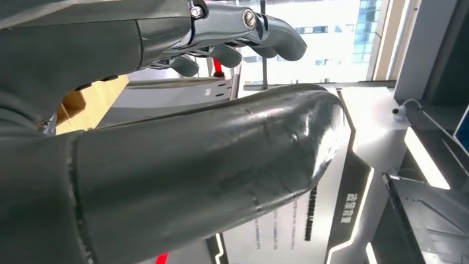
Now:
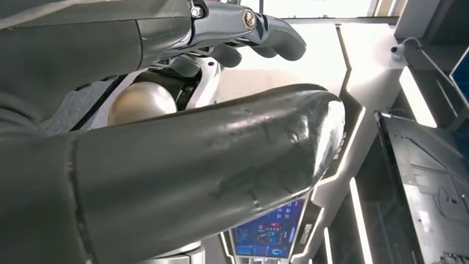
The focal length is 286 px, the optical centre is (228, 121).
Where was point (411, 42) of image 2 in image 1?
[412, 104]
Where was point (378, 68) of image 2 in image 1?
[382, 129]
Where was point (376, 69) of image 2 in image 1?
[380, 130]
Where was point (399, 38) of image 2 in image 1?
[399, 100]
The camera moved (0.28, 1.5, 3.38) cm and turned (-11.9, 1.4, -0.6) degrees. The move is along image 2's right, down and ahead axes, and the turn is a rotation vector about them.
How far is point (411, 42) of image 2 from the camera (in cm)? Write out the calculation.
Same point in image 1: (412, 104)
Lens distortion: small
Corrected for the turn = (412, 104) rotated by (11.9, -1.4, 0.6) degrees = (409, 45)
Parallax in y = 45 - 42 = 3 px, too small to triangulate
Depth by eye ≈ 190.0 cm
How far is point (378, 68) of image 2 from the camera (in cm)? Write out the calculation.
Same point in image 1: (382, 129)
Lens distortion: small
Corrected for the turn = (382, 129) rotated by (11.9, -1.4, 0.6) degrees = (376, 71)
Parallax in y = 71 - 68 = 3 px, too small to triangulate
Depth by eye ≈ 179.8 cm
